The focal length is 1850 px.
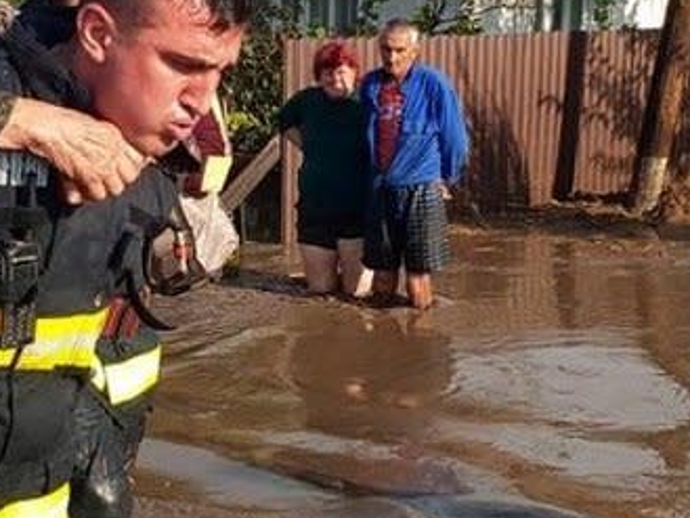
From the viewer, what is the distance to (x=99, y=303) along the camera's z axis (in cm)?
286

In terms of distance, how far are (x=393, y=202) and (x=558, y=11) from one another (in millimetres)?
12142

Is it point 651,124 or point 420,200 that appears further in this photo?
point 651,124

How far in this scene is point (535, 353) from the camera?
1016 cm

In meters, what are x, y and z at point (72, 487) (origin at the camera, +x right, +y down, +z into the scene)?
(-0.60, 0.51, 4.06)

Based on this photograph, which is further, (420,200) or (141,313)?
(420,200)

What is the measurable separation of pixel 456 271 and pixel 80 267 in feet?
34.2

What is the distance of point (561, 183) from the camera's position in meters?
17.4

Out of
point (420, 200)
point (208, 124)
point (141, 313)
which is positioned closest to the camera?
point (141, 313)

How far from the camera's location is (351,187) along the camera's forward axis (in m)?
11.3

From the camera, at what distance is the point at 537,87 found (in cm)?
1699

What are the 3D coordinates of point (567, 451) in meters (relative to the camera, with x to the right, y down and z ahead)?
(0.93, 0.81, 7.93)

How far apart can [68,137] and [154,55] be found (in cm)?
18

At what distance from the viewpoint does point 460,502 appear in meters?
6.95

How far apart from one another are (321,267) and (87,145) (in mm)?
8970

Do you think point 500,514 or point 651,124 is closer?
point 500,514

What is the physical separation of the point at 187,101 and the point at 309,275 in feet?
29.4

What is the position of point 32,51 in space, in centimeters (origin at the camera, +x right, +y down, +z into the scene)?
(-47, -31, 276)

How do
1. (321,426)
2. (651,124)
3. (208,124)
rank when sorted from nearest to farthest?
(208,124) < (321,426) < (651,124)

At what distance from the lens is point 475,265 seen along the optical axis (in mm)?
13514

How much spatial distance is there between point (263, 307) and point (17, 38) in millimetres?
8541

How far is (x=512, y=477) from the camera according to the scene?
24.5 ft

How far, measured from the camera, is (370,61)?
14.8 metres
